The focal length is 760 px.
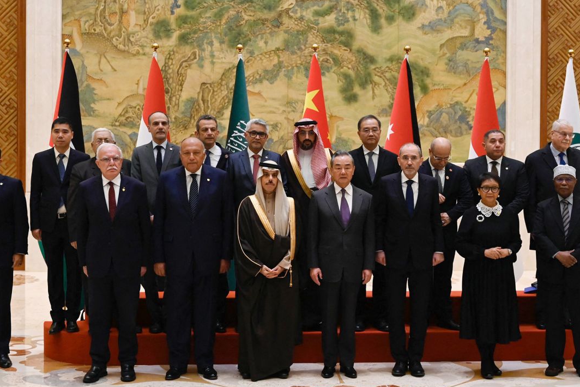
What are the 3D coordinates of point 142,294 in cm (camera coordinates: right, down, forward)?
(-125, 85, 642)

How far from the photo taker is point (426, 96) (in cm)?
1057

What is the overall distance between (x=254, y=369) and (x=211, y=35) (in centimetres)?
627

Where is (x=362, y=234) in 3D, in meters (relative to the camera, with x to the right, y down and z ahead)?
(0.52, 0.29, 5.41)

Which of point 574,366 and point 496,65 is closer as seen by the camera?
point 574,366

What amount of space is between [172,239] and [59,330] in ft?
4.19

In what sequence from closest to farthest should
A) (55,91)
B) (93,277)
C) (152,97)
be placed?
(93,277) → (152,97) → (55,91)

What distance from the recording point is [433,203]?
5.44m

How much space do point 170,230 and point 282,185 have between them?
0.86m

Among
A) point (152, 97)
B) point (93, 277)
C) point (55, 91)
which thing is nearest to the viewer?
point (93, 277)

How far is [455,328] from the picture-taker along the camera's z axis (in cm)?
588

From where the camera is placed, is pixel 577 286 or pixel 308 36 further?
pixel 308 36

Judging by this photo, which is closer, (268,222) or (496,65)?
(268,222)

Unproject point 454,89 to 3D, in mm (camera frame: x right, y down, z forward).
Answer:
(2308, -1461, 10554)

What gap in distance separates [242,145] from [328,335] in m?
2.57

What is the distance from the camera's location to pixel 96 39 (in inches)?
407

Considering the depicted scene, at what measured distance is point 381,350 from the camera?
19.1 ft

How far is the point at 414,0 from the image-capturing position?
10.5 metres

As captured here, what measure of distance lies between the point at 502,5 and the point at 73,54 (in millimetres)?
5994

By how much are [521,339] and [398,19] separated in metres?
5.88

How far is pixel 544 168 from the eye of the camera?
6047mm

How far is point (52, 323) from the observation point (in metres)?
5.85

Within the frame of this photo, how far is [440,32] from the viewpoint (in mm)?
10541
